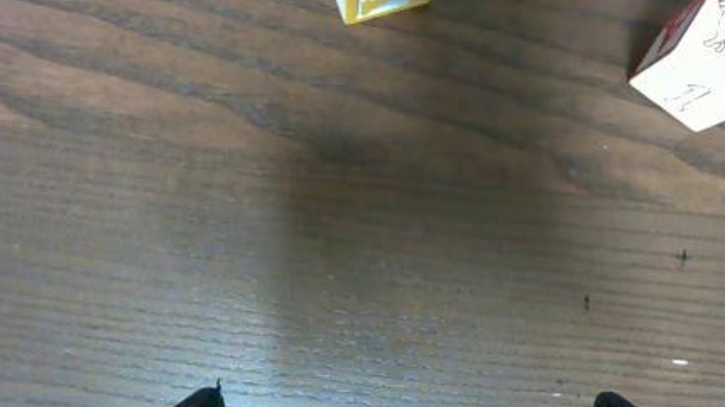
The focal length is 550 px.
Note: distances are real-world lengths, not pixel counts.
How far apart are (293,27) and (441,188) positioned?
7.1 cm

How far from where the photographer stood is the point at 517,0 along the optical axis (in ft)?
0.614

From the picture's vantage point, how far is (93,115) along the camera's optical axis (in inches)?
6.99

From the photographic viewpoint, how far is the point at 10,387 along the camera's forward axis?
0.548ft

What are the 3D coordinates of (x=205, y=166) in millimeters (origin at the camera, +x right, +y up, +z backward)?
(-49, 11, -177)

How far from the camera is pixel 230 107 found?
179 mm

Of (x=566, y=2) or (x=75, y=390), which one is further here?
(x=566, y=2)

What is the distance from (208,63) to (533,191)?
113 millimetres

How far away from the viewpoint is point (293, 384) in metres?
0.170

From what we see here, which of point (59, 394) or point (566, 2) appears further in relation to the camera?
point (566, 2)

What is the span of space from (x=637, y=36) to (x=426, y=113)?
0.266 feet

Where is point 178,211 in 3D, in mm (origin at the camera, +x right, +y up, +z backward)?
(-56, -3, -175)

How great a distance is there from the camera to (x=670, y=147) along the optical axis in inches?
7.19

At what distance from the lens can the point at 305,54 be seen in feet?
0.598

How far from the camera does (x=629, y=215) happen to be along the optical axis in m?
0.179

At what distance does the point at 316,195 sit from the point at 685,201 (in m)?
0.126

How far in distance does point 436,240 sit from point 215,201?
0.232 ft

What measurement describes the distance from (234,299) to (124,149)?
0.189 feet

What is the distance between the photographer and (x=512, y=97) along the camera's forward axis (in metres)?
0.183

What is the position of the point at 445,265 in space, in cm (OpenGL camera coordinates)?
(2.7, -2.0, -17.5)
